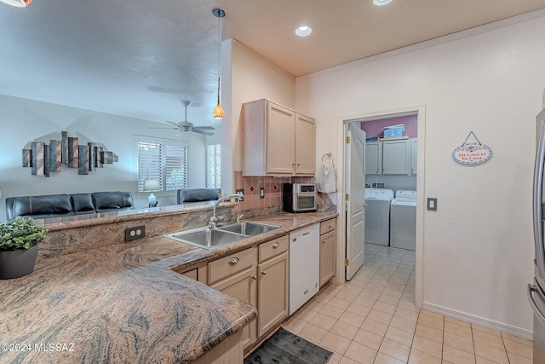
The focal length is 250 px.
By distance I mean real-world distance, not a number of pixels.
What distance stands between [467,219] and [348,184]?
1210 millimetres

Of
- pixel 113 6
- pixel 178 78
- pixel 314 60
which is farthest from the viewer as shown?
pixel 178 78

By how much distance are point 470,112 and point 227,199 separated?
238 cm

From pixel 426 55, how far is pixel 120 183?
20.2ft

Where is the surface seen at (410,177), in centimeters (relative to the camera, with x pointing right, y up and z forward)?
(272, 8, 490)

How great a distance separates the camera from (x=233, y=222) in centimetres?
250

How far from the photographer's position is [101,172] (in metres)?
5.43

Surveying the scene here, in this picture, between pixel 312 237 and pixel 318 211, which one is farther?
pixel 318 211

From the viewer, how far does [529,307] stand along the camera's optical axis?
2.05 meters

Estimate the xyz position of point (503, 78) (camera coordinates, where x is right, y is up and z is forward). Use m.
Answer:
(2.00, 0.90, 2.14)

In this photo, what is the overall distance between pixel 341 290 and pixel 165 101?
436cm

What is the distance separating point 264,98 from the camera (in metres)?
2.69

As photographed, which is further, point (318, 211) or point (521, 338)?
point (318, 211)

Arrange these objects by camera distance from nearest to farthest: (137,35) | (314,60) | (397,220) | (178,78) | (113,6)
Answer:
(113,6) → (137,35) → (314,60) → (178,78) → (397,220)

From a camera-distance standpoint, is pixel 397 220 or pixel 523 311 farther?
pixel 397 220

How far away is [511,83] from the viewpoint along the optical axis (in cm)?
212

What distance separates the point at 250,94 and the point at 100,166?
4442mm

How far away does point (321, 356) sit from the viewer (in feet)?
6.07

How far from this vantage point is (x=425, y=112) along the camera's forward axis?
98.5 inches

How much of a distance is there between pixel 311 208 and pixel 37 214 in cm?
448

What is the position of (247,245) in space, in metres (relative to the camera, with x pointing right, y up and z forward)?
(-0.18, -0.45, 1.77)

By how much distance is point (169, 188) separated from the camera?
6621mm

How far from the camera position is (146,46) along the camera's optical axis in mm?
2641
